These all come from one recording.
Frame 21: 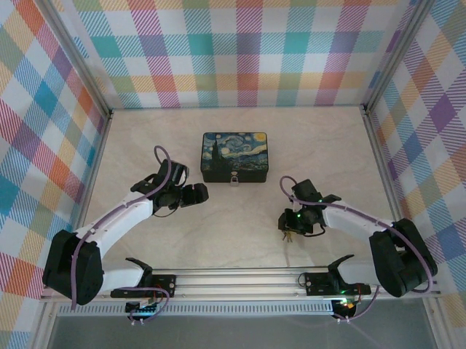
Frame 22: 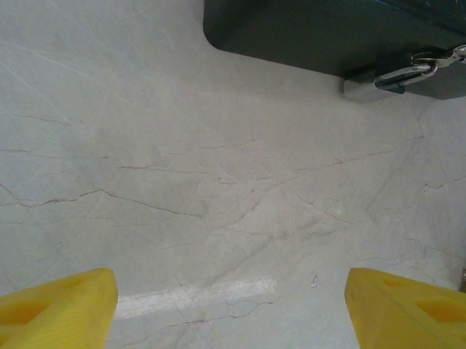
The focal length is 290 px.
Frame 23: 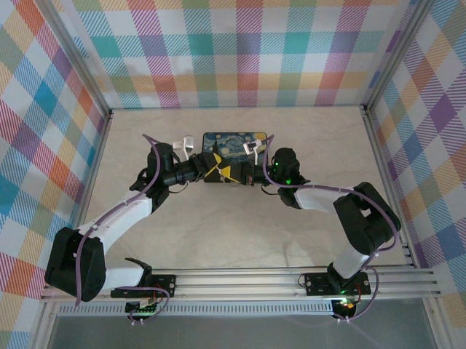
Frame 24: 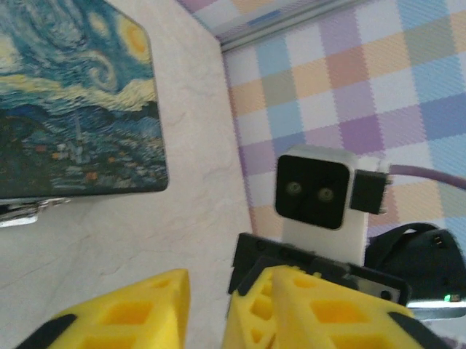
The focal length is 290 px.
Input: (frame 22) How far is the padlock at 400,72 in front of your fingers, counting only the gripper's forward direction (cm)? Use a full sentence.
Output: Only counting the approach direction, the padlock at 400,72 is forward of the fingertip plane by 11.2 centimeters.
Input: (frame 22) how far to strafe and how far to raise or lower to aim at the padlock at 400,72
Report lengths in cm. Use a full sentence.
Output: Aligning the claw with the padlock at 400,72 in the gripper frame takes 10.3 centimeters right and 5.3 centimeters up.
